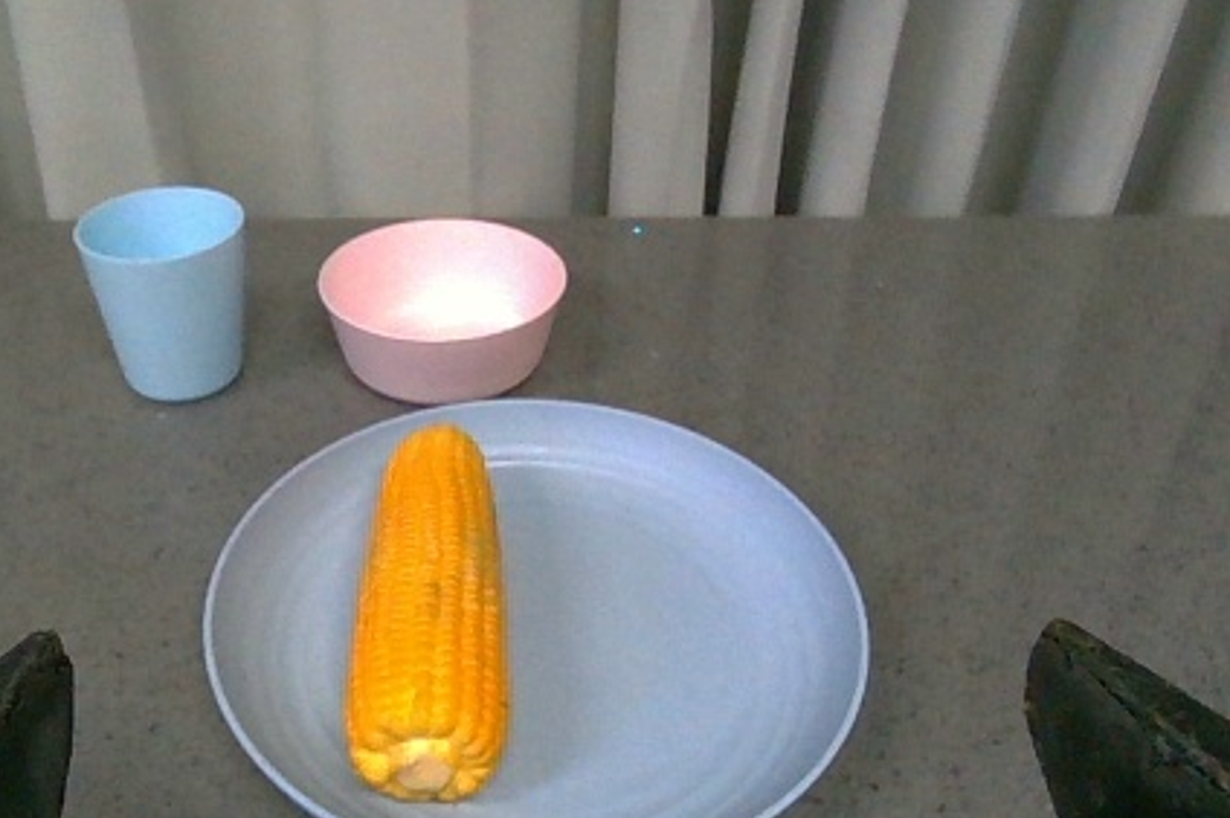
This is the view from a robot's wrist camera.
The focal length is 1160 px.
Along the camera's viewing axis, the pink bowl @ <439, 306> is 59.8 cm out.
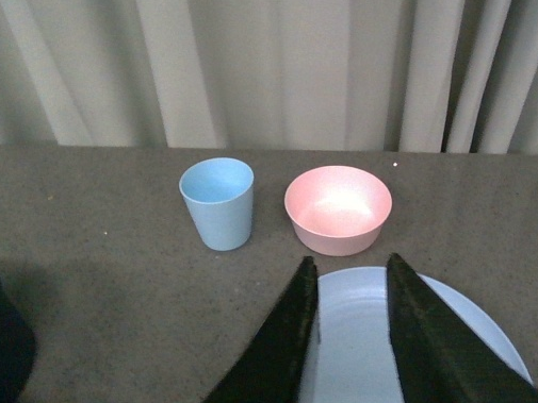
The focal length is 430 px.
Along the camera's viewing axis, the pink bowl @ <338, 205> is 52.0 cm out.
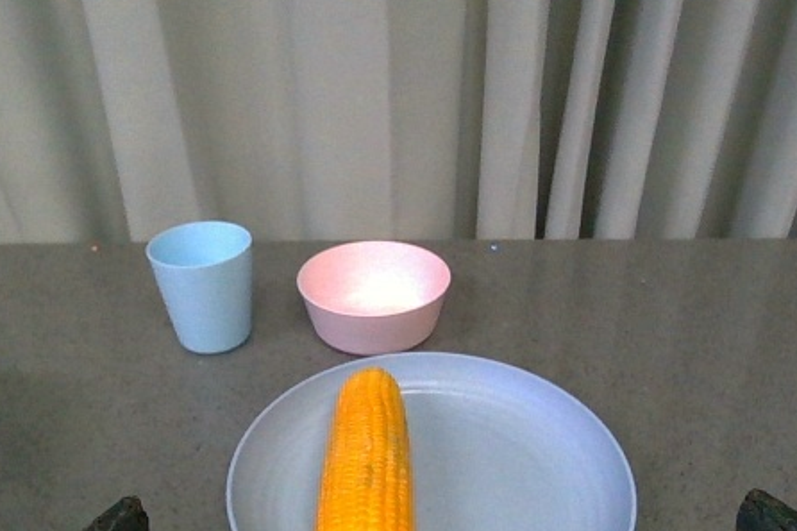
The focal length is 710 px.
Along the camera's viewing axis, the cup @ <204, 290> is 50.4 cm out.
